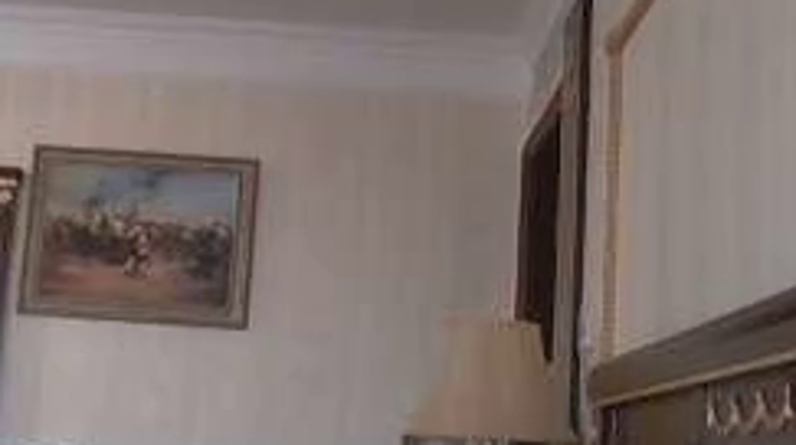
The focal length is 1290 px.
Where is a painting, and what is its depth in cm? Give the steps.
Pixel: (142, 237)
Endpoints: (29, 228), (251, 245)
Size in pixels = √((251 − 29)² + (245 − 228)²) = 223 px
Actual size ≈ 78.0 cm
Depth = focal length × actual size / size in pixels = 1290 × 78.0 / 223 = 451.2 cm
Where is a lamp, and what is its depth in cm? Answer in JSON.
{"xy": [489, 410], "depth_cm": 295.5}
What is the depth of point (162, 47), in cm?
464.0
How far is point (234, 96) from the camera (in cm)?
460.1
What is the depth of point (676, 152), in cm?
239.3
